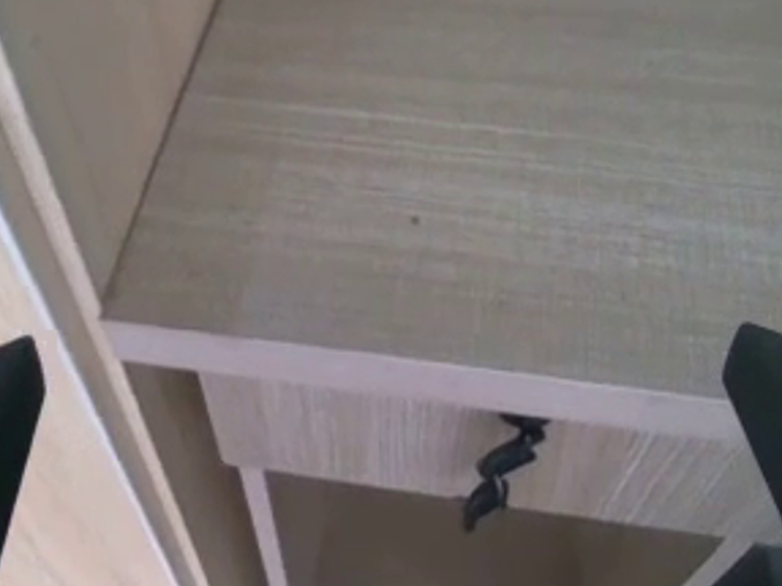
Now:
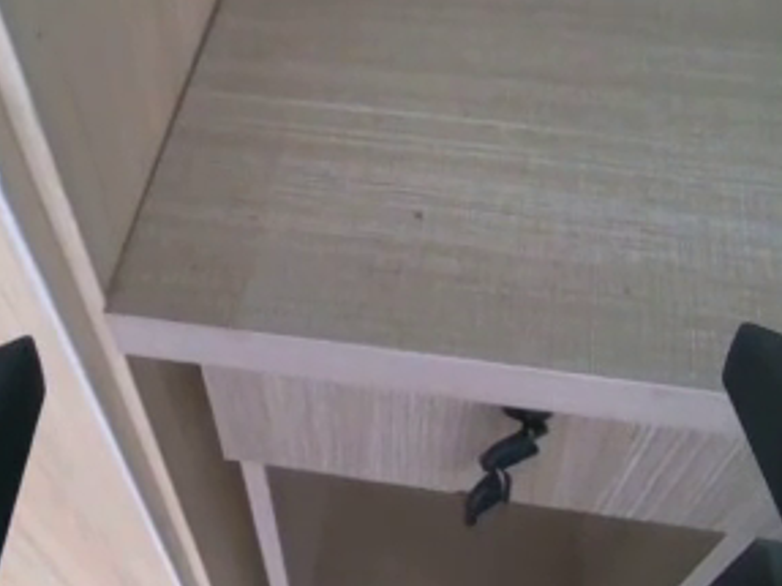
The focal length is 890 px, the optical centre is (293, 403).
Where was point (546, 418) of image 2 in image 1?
[543, 424]
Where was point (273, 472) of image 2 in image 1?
[272, 478]
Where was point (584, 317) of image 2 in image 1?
[581, 323]
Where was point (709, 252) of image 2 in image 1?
[707, 257]
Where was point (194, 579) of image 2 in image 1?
[193, 583]
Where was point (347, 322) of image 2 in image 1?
[343, 329]
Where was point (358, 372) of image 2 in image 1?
[354, 378]
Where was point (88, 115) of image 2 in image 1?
[83, 123]
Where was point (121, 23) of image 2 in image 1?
[116, 29]
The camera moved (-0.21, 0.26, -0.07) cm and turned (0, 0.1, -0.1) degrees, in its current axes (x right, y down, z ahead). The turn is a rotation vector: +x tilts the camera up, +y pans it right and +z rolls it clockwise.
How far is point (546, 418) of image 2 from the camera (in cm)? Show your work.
In image 1: (543, 424)
Lens distortion: small
With the camera's turn undone = (543, 424) rotated by (0, -0.1, 0.1) degrees = (541, 424)
Shift in y = 424 - 418 = 6 px, too small to triangulate
Depth ~ 32.7 cm
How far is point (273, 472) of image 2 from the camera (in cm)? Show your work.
In image 1: (272, 478)
Lens distortion: small
With the camera's turn undone = (272, 478) rotated by (0, -0.1, 0.1) degrees = (270, 478)
Shift in y = 478 - 472 = 6 px, too small to triangulate
Depth ~ 48.2 cm
